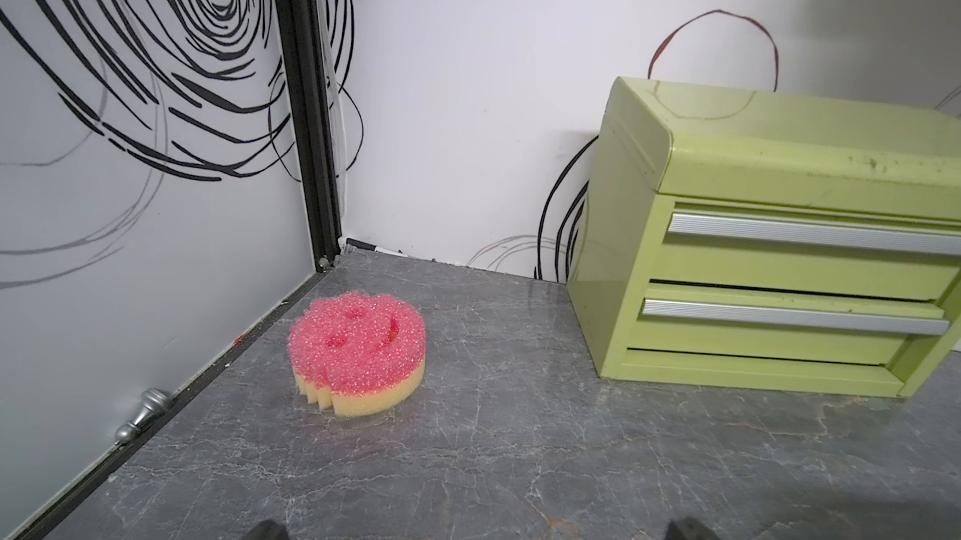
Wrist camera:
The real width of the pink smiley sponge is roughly 3.7 inches.
